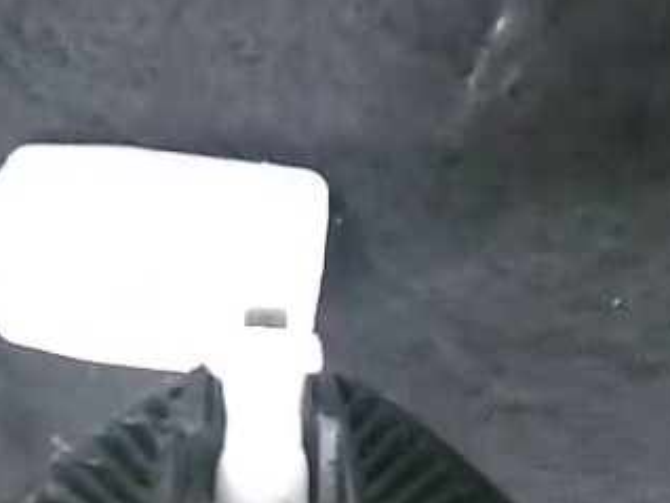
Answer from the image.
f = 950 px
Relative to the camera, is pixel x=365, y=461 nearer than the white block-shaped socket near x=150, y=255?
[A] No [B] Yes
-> [B] Yes
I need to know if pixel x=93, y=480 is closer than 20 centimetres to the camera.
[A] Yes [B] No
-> [A] Yes
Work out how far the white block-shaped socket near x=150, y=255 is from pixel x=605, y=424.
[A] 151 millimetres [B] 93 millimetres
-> [B] 93 millimetres
